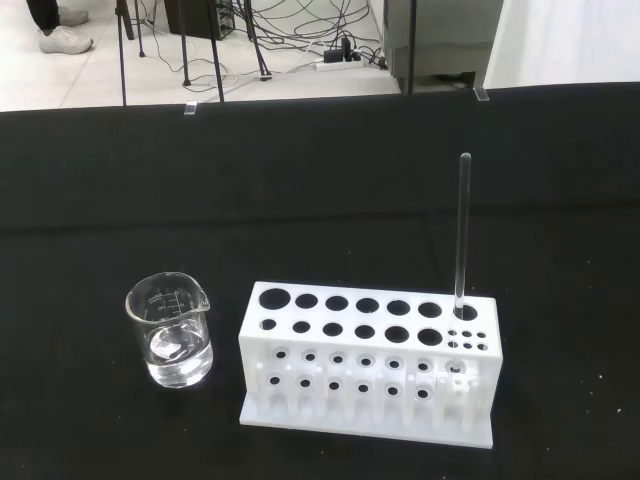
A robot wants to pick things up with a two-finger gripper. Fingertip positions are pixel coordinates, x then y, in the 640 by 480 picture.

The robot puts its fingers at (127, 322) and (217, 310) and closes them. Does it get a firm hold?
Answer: Yes

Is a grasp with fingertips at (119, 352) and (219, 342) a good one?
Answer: No

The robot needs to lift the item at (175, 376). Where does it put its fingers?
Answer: [[121, 331], [216, 303]]

